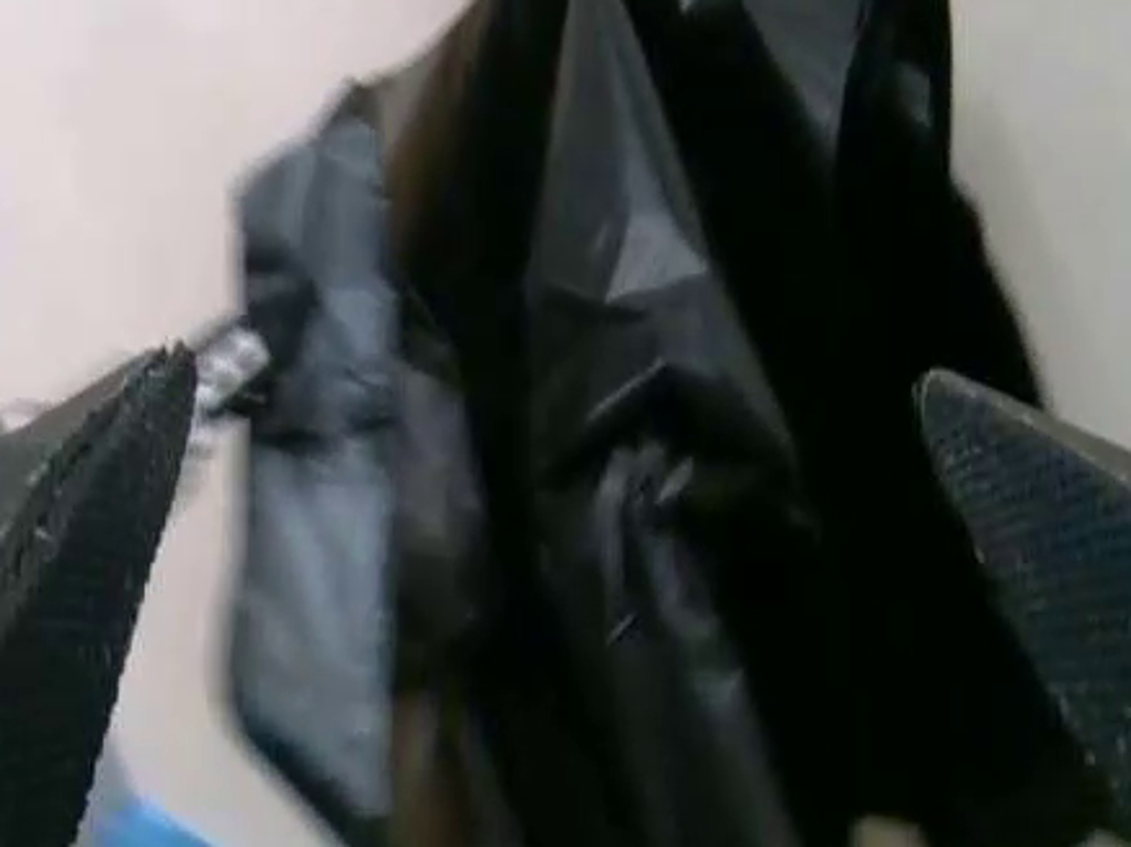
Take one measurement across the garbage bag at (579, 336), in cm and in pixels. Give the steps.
True size ≈ 25.5 cm
Edges: (275, 363), (1005, 299)
Size in pixels = √((1005 - 275)² + (363 - 299)²) = 733 px
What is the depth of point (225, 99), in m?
0.498
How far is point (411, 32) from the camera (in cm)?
43.2
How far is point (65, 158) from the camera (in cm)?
57.0
